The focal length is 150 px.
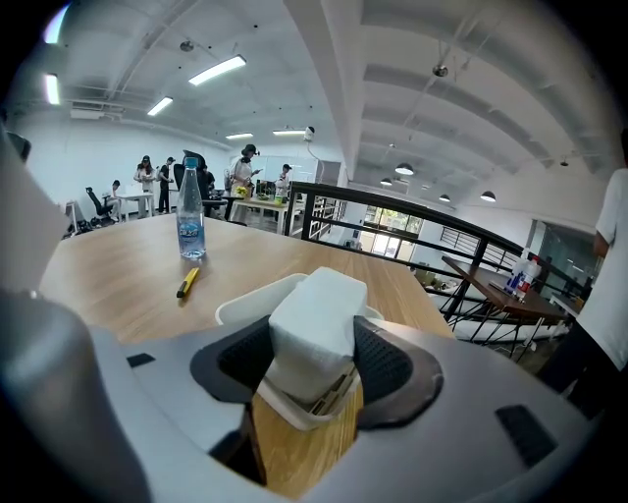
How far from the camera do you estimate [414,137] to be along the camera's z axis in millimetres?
3286

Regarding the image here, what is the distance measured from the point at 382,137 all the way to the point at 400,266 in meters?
5.401

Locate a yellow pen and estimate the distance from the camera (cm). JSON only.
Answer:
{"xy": [187, 282], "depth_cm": 20.7}

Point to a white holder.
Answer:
(243, 302)

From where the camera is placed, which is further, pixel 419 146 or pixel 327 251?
pixel 419 146

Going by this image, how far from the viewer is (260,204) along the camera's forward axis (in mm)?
1765

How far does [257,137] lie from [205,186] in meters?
5.089

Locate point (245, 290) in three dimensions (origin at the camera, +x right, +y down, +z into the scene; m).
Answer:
(-0.119, 0.074, 0.241)

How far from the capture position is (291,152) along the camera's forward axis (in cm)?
485.9

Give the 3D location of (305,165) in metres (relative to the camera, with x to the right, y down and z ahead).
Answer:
(-0.298, -2.970, 4.923)

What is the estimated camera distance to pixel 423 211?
2.692 ft

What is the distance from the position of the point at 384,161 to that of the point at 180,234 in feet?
22.828

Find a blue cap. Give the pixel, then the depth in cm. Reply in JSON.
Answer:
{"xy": [191, 162], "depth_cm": 23.9}

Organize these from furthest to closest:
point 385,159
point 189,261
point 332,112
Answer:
point 385,159, point 332,112, point 189,261

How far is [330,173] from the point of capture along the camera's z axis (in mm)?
5217

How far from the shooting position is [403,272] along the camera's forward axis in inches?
17.58

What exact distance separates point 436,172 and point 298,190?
6.611 meters

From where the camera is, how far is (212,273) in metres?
0.262

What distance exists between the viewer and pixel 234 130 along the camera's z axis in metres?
4.580

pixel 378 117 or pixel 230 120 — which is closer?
pixel 378 117
